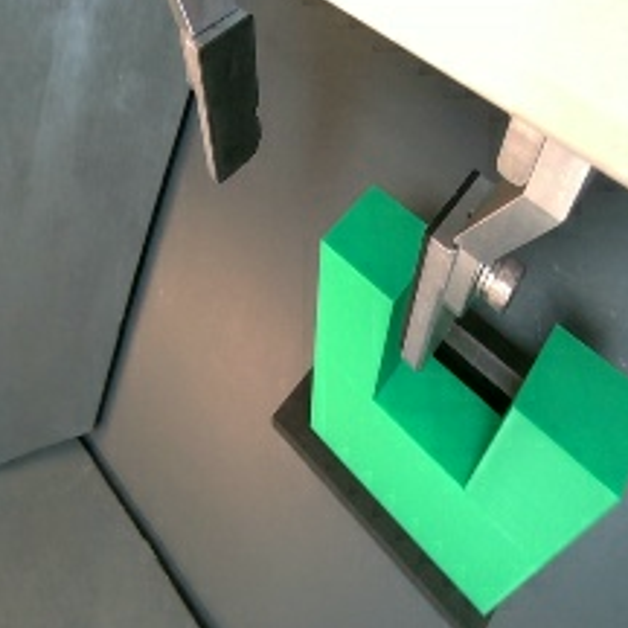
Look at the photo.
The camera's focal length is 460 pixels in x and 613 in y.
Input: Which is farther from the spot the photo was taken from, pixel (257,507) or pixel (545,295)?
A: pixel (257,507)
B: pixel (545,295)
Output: A: pixel (257,507)
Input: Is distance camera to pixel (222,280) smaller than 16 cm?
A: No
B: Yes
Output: A: No
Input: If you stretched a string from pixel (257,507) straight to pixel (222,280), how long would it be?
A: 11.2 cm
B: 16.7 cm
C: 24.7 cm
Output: A: 11.2 cm
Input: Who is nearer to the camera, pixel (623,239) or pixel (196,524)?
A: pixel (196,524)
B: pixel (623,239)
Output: B: pixel (623,239)
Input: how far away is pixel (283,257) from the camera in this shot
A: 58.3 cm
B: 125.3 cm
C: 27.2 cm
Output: C: 27.2 cm
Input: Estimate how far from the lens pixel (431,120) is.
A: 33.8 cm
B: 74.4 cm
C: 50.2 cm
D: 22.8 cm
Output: D: 22.8 cm
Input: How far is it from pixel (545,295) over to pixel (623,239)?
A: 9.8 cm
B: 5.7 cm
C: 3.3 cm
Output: C: 3.3 cm
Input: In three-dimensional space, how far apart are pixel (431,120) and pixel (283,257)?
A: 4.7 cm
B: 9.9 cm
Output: B: 9.9 cm
